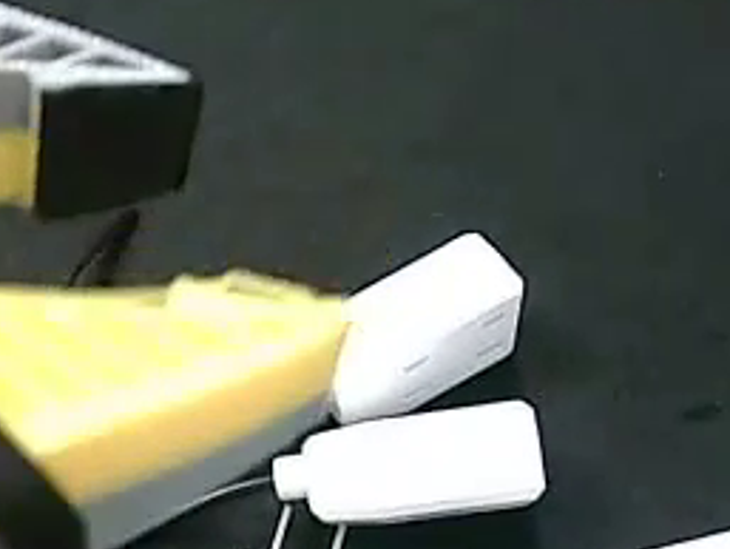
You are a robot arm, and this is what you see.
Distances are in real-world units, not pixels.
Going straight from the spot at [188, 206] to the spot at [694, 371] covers 5.2 inches.
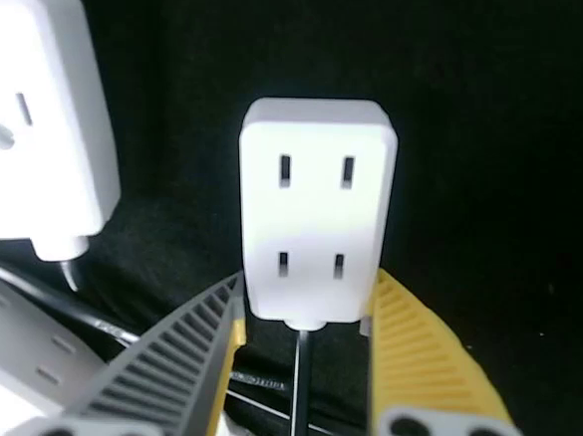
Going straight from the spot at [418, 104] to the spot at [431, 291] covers 2.2 inches.
